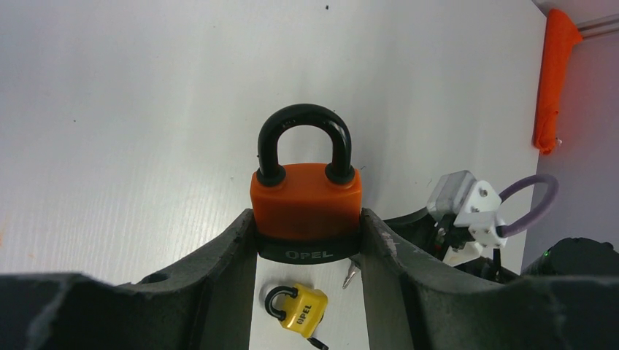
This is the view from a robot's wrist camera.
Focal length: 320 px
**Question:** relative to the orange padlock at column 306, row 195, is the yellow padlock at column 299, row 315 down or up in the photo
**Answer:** down

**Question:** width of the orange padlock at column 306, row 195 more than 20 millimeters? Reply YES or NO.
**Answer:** YES

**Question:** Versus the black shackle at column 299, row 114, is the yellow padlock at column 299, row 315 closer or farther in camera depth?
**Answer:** farther

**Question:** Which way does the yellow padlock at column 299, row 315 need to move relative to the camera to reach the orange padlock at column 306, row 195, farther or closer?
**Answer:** closer

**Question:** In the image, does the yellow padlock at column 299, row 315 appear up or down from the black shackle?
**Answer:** down

